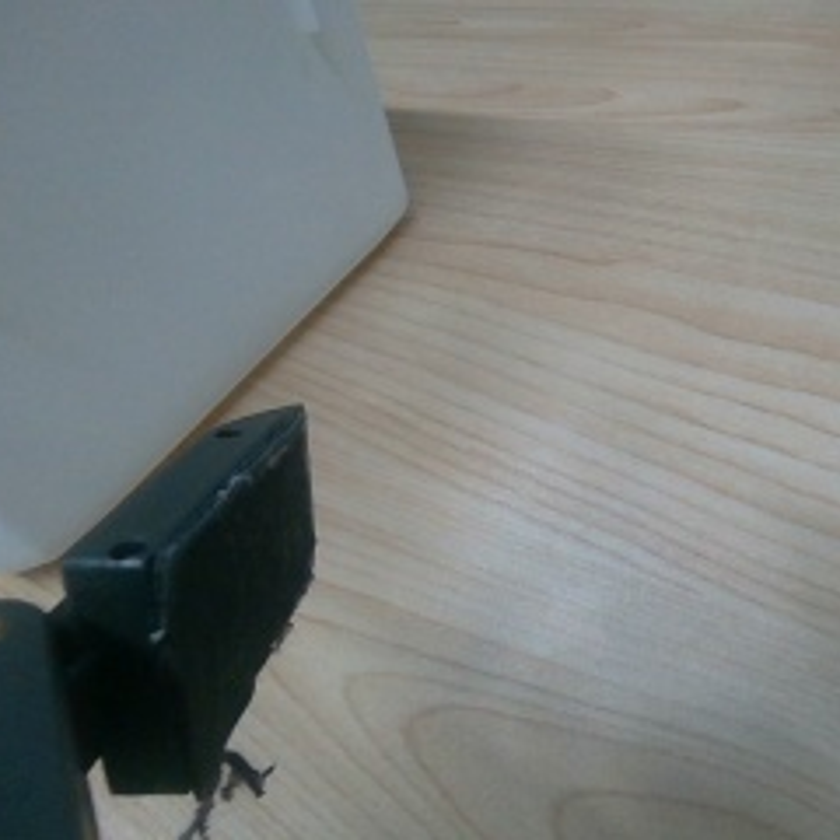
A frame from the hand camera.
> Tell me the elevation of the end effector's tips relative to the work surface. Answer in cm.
4.1
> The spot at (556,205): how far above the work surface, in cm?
0.0
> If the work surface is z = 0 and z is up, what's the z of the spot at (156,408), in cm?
1.8
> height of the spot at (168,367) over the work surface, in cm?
2.4
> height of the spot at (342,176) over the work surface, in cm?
3.2
